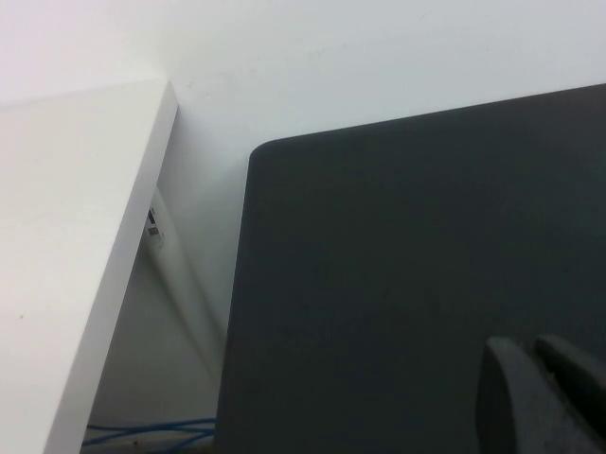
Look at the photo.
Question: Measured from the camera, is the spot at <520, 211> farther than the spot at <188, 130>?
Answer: No

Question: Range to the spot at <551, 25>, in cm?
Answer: 61.6cm

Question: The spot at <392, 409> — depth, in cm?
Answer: 40.2cm

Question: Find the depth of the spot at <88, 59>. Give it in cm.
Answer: 64.6cm

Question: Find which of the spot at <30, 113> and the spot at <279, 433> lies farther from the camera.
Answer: The spot at <30, 113>

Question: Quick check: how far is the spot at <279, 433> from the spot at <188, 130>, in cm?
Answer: 42.0cm

